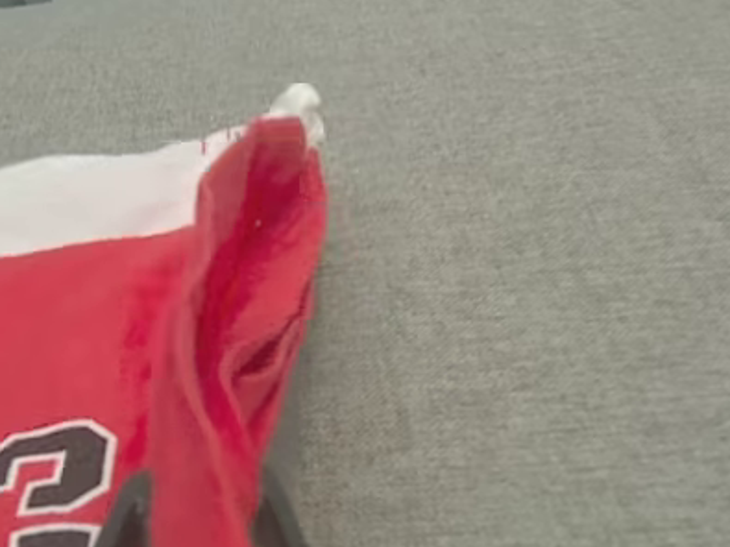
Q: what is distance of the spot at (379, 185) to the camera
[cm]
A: 19.7 centimetres
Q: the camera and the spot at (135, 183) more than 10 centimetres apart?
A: yes
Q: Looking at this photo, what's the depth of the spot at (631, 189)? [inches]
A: 7.7 inches
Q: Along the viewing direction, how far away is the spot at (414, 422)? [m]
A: 0.145 metres
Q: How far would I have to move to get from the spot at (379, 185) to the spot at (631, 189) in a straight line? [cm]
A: 4.8 centimetres
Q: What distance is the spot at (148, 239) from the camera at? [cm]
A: 16.0 centimetres
